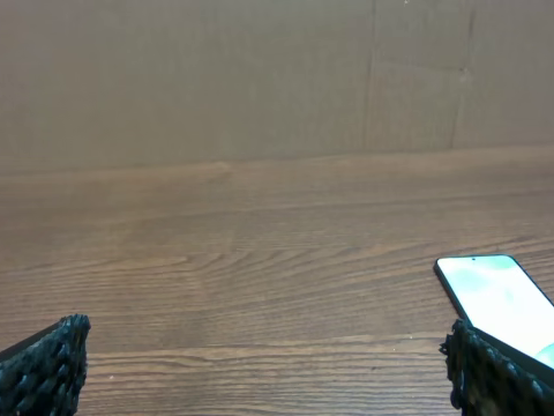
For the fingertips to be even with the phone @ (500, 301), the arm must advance 7.0 in.
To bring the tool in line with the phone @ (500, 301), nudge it right.
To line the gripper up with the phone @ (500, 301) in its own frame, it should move 7.5 in right and 5.4 in down.
